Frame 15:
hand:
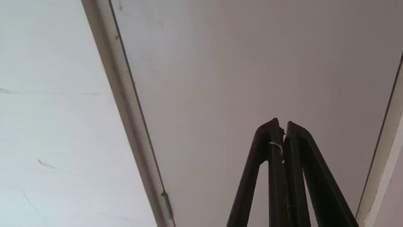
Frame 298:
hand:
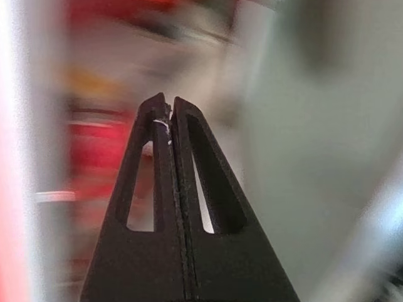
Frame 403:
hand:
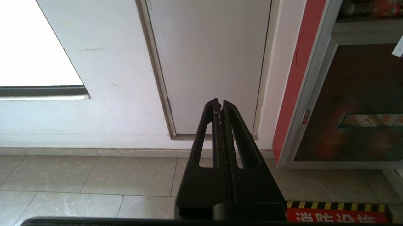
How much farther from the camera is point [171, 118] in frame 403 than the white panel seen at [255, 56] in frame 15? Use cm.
61.1 cm
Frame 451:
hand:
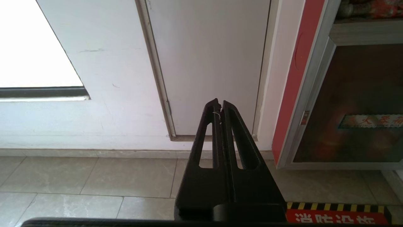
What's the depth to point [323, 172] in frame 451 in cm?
127.2 cm
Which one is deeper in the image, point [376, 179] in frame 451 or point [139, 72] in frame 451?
point [376, 179] in frame 451
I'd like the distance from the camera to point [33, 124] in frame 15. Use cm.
81.0 cm
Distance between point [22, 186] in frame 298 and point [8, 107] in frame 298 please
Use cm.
6.7 cm
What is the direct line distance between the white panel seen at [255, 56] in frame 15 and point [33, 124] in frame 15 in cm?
49.6 cm
